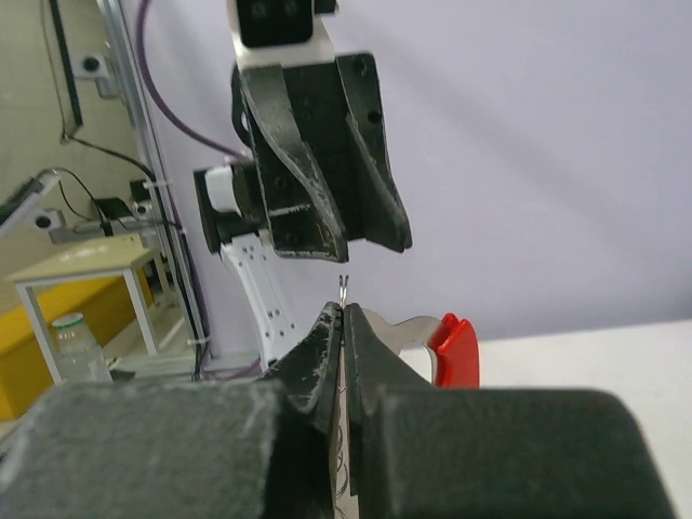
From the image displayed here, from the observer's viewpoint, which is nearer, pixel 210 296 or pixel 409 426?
pixel 409 426

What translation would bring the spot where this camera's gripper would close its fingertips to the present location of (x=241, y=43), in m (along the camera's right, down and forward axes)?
(-0.058, -0.140, 0.084)

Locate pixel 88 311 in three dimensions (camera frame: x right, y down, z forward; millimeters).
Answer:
(-1638, 313, 2634)

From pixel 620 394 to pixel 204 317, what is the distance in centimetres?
72.6

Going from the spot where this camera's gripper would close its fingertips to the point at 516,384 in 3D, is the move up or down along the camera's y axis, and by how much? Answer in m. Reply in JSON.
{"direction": "down", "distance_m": 0.174}

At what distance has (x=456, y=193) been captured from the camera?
0.77 meters

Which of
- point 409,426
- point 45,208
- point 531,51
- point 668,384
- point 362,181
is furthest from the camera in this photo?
point 45,208

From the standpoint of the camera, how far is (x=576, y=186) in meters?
0.76

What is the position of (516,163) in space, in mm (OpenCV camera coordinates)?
(300, -176, 746)

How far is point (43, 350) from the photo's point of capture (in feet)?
6.73

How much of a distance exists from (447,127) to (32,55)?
133.61 inches

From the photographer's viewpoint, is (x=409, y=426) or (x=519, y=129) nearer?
(x=409, y=426)

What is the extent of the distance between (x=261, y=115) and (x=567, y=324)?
825mm

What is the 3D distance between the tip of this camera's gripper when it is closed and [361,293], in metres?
0.69

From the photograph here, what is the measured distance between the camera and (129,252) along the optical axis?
2.10 metres

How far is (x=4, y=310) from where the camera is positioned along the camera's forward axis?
251.4 cm

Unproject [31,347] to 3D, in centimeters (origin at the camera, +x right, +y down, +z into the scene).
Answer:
(-166.9, 45.0, 220.0)

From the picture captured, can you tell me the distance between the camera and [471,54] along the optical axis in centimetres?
69.2

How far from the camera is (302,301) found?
844 mm

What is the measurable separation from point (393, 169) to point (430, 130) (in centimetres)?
9.3

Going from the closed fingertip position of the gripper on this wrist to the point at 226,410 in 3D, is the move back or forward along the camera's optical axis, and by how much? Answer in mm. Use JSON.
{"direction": "back", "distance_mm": 117}

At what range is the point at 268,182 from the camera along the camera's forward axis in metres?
0.22

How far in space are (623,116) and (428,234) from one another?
38.5 centimetres

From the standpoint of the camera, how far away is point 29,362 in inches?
86.06

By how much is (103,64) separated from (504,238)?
75.6 cm

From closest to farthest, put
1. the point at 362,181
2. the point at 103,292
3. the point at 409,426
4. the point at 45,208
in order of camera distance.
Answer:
the point at 409,426, the point at 362,181, the point at 45,208, the point at 103,292

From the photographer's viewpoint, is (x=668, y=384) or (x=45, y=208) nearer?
(x=668, y=384)
